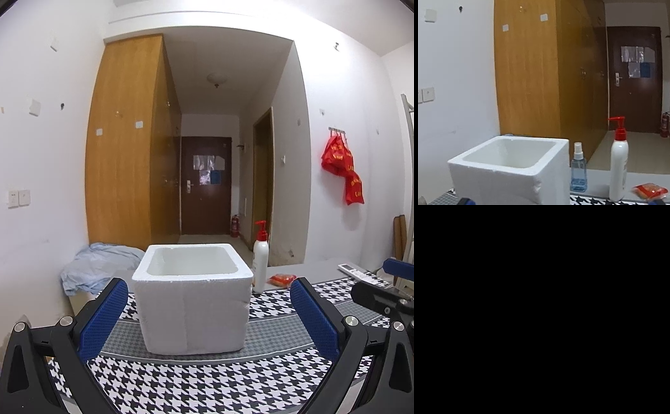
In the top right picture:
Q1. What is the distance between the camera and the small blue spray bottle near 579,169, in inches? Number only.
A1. 19.2

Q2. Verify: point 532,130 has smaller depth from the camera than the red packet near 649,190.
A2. No.

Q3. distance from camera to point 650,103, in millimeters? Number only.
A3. 3498

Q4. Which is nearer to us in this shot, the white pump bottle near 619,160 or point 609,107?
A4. white pump bottle near 619,160

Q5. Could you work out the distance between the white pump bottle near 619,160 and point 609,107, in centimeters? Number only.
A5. 361.0

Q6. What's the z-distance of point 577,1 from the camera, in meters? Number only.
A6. 2.003

